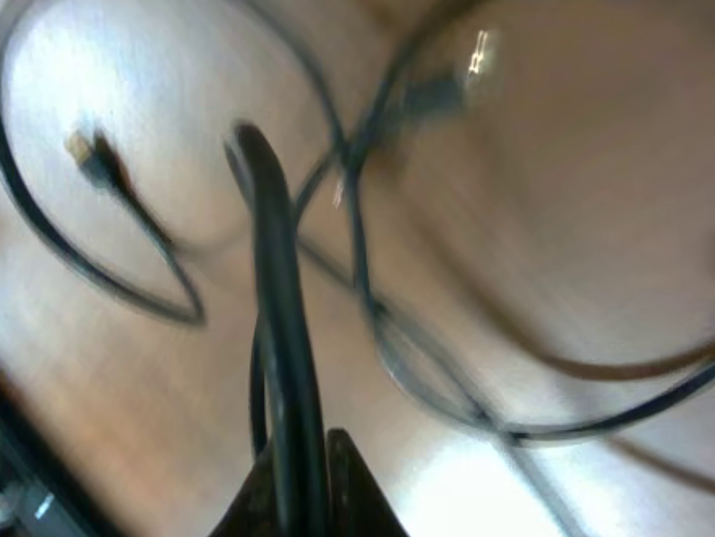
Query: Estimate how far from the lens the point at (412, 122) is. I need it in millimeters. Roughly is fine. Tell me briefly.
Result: Close to 214 mm.
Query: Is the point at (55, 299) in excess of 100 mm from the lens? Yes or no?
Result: Yes.
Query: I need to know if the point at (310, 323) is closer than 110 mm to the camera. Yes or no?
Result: No.
